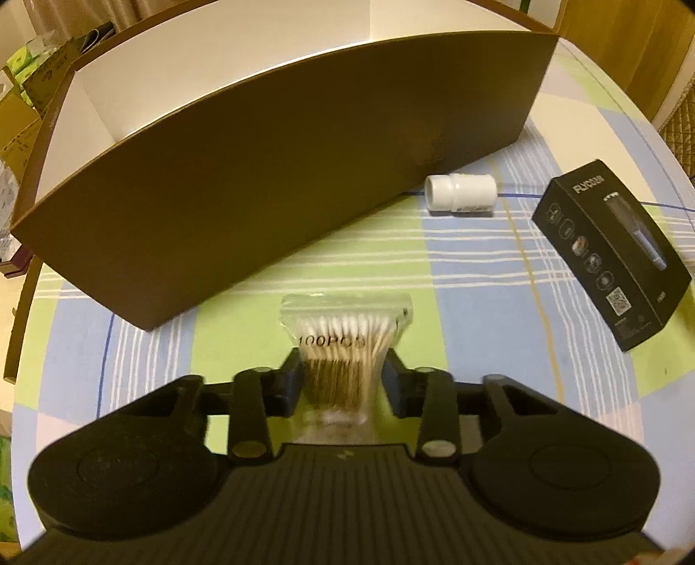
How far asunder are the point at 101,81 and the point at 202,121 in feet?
0.823

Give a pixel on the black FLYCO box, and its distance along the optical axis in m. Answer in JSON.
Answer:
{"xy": [608, 257], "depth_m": 0.151}

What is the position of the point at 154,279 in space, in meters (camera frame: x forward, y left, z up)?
(0.142, 0.096, -0.001)

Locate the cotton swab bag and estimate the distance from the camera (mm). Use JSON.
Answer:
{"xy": [343, 343], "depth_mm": 141}

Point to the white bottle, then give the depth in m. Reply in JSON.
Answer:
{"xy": [461, 194], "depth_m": 0.195}

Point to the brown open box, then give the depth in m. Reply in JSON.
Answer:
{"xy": [282, 174], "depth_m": 0.140}

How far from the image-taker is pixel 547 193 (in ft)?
0.615

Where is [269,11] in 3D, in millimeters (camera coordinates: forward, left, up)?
(244, 79, 275)

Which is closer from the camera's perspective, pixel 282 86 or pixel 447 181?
pixel 282 86

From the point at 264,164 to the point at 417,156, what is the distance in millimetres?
100

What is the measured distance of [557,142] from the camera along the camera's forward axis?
0.250 meters

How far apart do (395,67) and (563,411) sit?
0.468 ft

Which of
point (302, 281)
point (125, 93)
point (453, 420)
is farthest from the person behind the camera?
point (125, 93)

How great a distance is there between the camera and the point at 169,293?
0.518 ft

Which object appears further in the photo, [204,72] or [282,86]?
[204,72]

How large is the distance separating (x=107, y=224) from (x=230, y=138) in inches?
2.38

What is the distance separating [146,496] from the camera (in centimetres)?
4.0

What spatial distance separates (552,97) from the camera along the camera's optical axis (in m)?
0.292

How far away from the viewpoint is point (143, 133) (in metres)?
0.085

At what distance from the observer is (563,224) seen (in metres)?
0.182

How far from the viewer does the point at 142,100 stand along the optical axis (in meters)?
0.248

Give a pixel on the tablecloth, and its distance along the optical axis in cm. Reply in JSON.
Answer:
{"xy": [478, 304], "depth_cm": 18.1}
